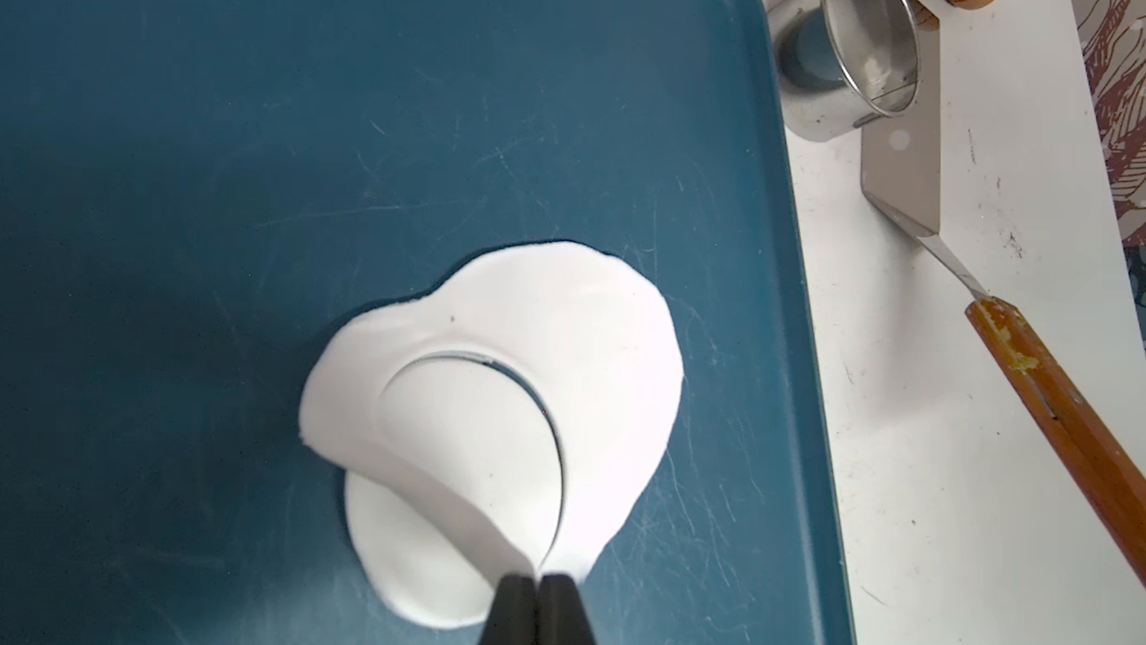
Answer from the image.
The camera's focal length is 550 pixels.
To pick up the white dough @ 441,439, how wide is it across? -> Around 11.3 centimeters across.
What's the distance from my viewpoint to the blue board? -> 14.0 centimeters, roughly.
